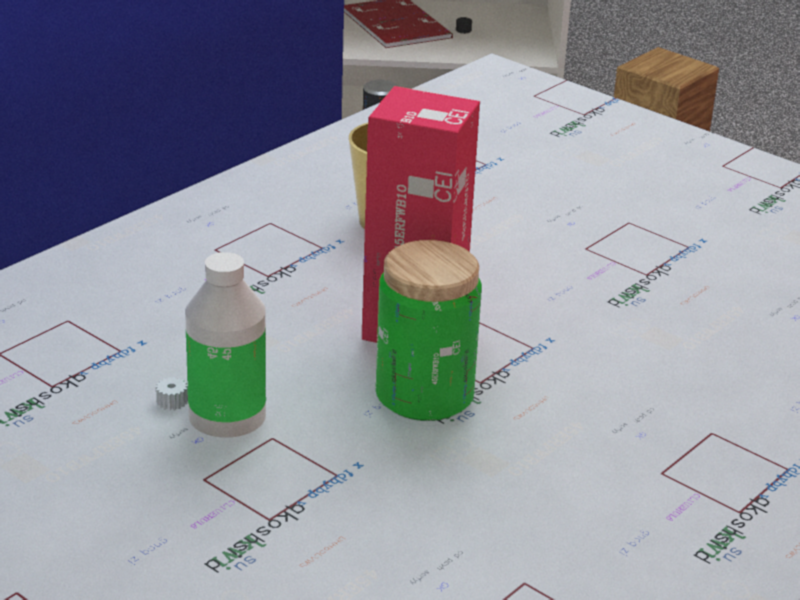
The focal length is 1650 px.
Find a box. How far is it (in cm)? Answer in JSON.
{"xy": [416, 180], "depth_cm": 136.0}
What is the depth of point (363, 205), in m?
1.612
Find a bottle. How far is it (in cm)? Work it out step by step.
Location: (226, 351)
Opposite edges: (225, 252), (225, 437)
Size in the image = 437 - 252 = 185 px
Real size ~ 15.2 cm
Depth = focal length * real size / size in the image = 1650 * 15.2 / 185 = 135.6 cm
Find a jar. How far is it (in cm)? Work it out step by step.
Location: (428, 330)
Opposite edges: (425, 420), (432, 240)
Size in the image = sqrt((432 - 425)**2 + (420 - 240)**2) = 180 px
Real size ~ 14.7 cm
Depth = focal length * real size / size in the image = 1650 * 14.7 / 180 = 134.8 cm
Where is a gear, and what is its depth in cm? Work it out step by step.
Location: (171, 393)
Opposite edges: (156, 394), (187, 394)
Size in the image = 187 - 156 = 31 px
Real size ~ 2.5 cm
Depth = focal length * real size / size in the image = 1650 * 2.5 / 31 = 133.1 cm
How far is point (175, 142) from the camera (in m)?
2.029
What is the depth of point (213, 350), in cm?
128.4
